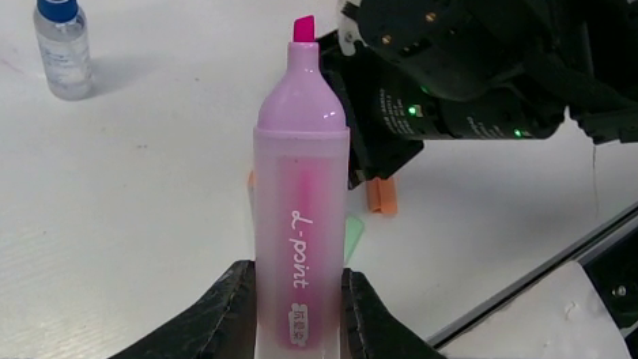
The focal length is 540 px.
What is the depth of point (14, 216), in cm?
36.5
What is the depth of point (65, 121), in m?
0.398
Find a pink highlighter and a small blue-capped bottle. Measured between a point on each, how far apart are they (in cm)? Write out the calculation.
Pink highlighter: at (301, 132), depth ~ 12.0 cm
Small blue-capped bottle: at (59, 19), depth ~ 32.3 cm
Difference in the image plane ~ 18.6 cm
Depth difference = 32.3 - 12.0 = 20.3 cm
Straight-line distance = sqrt(difference in the image plane**2 + depth difference**2) = sqrt(18.6**2 + 20.3**2) = 27.5 cm
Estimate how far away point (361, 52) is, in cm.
32.0
